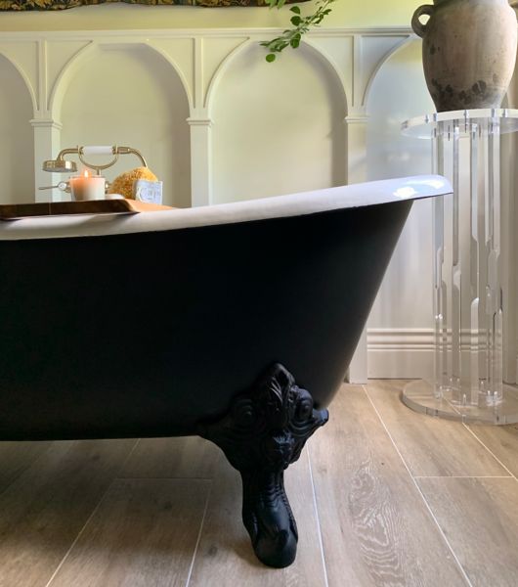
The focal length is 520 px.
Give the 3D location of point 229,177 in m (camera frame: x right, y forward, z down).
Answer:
(-0.12, 2.04, -0.46)

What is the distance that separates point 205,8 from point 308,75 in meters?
0.48

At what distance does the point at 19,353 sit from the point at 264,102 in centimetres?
149

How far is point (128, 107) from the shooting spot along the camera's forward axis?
2.05 metres

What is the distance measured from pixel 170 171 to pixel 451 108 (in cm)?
106

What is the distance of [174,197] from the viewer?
2074 mm

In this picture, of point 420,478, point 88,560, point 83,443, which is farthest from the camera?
point 83,443

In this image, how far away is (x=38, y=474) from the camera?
1256mm

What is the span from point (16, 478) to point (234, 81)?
156cm

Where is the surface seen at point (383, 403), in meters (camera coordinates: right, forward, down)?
(0.42, 1.77, 0.37)

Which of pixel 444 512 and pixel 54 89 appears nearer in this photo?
pixel 444 512

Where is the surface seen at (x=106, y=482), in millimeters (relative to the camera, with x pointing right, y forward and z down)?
(-357, 1212, 442)

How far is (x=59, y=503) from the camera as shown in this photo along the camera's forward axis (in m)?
1.11

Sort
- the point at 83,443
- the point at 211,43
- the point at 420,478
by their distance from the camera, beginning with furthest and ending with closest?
the point at 211,43, the point at 83,443, the point at 420,478

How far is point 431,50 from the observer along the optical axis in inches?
63.1

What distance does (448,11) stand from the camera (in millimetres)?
1553

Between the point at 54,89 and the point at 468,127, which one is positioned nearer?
the point at 468,127

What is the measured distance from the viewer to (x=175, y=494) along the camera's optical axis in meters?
1.14

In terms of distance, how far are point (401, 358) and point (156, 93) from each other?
1421 millimetres

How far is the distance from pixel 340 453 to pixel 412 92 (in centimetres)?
140

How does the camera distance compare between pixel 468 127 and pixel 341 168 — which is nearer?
pixel 468 127

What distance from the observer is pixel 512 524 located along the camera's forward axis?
3.32 ft

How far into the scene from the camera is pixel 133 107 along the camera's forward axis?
2051mm
